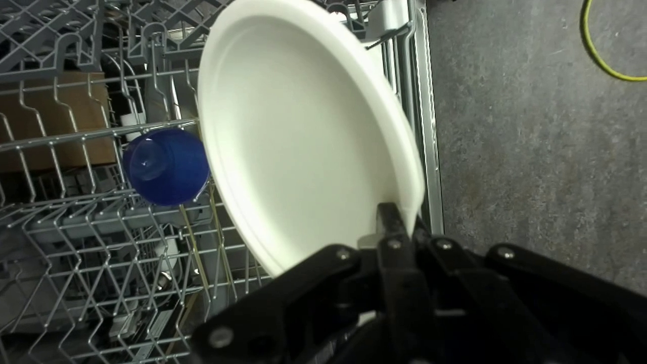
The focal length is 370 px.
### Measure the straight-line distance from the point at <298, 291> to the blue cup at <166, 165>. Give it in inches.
11.8 inches

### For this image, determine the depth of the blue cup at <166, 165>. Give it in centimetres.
35.9 centimetres

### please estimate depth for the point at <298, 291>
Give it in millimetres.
101 millimetres

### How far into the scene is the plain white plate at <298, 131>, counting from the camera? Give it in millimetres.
210 millimetres

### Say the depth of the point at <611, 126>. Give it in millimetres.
1124 millimetres

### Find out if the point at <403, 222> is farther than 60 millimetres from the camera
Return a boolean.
True

